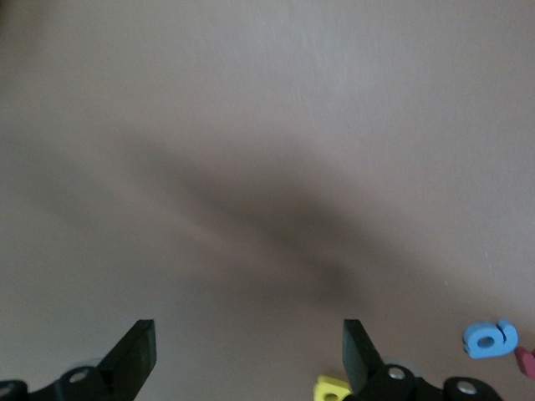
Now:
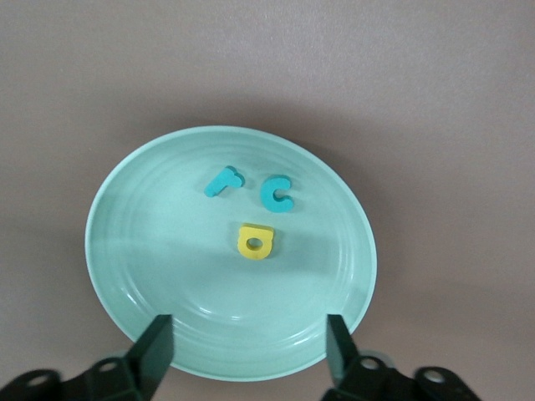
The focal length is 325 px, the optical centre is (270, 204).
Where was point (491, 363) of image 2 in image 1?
[142, 188]
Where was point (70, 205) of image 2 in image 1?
out of view
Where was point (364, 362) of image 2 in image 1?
on the gripper
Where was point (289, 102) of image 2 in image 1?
out of view
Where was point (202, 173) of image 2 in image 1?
out of view
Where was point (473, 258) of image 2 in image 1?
[131, 19]
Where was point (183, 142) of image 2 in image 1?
out of view
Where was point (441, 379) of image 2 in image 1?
on the gripper
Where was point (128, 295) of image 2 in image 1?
out of view
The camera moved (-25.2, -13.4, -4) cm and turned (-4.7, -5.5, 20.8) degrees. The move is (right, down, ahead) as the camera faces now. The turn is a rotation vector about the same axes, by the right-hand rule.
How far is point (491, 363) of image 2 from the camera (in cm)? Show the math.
In image 1: (142, 188)
Lens distortion: small
With the camera's turn undone = (142, 188) rotated by (4.7, 5.5, -20.8) degrees = (174, 202)
Disparity in x = 174 − 491 = -317 px
Pixels from centre = 174 − 270 = -96 px
Depth = (focal length × move right − pixels from centre × move ahead) ÷ disparity = (325 × (-25.2) − (-96) × (-4)) ÷ (-317) = (-8190 − 384) ÷ (-317) = -8574 ÷ (-317) = 27.0 cm
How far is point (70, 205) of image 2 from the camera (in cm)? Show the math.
In image 1: out of view, so can't triangulate
Depth by eye ≈ 23.9 cm
